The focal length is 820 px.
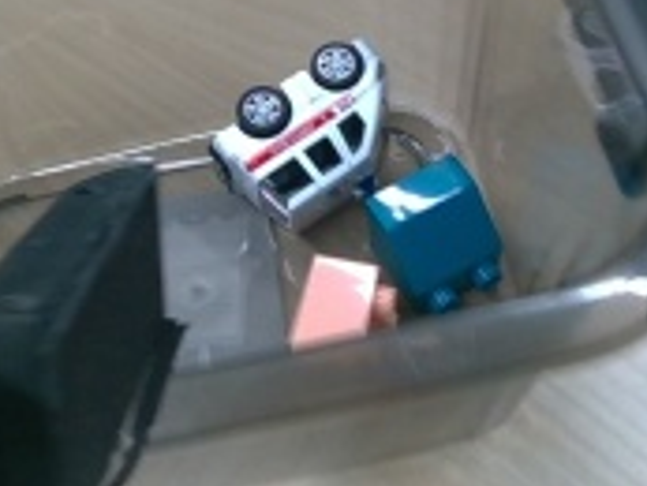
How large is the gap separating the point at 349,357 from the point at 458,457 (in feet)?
0.433

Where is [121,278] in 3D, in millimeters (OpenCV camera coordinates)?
(-21, 4, 86)

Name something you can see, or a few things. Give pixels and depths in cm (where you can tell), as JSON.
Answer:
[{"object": "white car", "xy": [308, 136], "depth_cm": 25.0}, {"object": "teal block", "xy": [439, 226], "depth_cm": 24.3}, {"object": "clear bin", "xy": [596, 293]}, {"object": "salmon block", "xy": [334, 300], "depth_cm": 23.3}]

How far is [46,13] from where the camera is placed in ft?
0.846

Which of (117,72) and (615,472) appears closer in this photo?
(615,472)

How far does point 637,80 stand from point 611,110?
1.5 cm

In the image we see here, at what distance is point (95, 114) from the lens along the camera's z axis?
0.996 feet

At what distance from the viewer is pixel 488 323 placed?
0.125m

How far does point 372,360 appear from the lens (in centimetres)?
12.4

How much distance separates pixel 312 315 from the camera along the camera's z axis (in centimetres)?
23.3

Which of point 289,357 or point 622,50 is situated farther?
point 622,50

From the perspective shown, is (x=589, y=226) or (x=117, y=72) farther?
(x=117, y=72)

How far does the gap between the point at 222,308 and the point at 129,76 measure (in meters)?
0.092

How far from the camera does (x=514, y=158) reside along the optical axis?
0.240m

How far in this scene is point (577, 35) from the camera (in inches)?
6.58

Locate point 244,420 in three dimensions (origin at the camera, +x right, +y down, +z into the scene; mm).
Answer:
(-12, 26, 125)

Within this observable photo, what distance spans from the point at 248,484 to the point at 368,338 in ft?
0.451

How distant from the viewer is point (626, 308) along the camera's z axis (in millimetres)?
124
